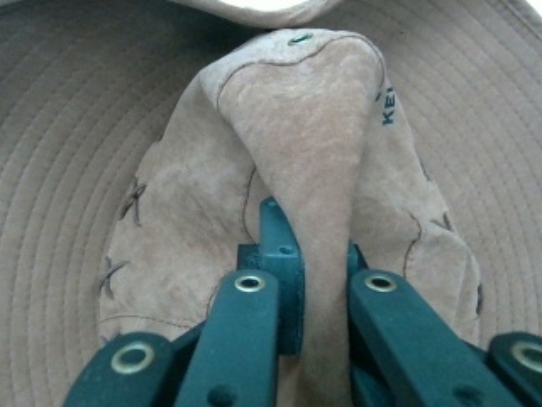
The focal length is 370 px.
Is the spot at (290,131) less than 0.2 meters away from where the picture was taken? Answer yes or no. yes
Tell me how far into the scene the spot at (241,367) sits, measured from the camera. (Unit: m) approximately 0.053 meters
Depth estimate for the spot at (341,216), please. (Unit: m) approximately 0.085 meters
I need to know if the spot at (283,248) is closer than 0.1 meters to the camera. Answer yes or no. yes
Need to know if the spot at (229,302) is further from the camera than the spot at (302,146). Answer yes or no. no
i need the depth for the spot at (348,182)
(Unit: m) approximately 0.087 meters
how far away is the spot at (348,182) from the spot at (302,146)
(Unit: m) approximately 0.014 meters
